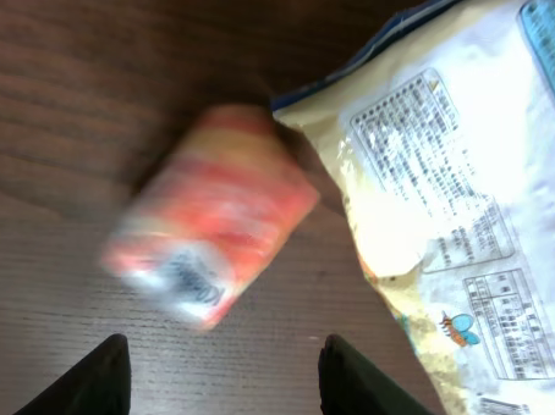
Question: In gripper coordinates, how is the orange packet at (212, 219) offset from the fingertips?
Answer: Left by 0.1 inches; up by 0.3 inches; forward by 2.4 inches

